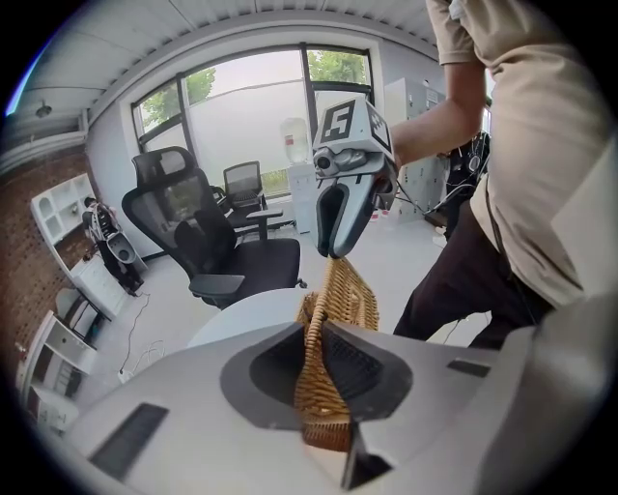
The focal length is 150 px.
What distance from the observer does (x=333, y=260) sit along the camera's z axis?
17.2 centimetres

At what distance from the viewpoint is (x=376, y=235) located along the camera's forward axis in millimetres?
1749

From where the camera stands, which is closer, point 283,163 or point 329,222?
point 329,222

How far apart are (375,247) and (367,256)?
185mm

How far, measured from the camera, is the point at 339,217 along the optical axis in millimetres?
156

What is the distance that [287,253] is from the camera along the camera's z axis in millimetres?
862

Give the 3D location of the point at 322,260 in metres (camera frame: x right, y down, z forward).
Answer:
(0.117, 0.125, 1.503)

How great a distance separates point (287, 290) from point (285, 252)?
50.9 cm

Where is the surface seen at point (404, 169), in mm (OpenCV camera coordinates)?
(1131, -959, 1458)

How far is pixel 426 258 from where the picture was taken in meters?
1.332

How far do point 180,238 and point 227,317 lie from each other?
0.521 m

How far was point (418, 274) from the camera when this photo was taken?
1.207 m

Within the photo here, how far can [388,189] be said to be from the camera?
0.167 meters

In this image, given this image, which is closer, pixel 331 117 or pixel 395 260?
pixel 331 117

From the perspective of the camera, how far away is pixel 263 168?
192.5 centimetres

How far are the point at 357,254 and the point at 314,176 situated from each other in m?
1.006

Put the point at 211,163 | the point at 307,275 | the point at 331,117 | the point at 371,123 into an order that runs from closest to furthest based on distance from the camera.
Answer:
the point at 371,123 → the point at 331,117 → the point at 307,275 → the point at 211,163

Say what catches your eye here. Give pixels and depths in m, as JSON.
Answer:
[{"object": "black office chair", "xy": [209, 238], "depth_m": 0.725}]
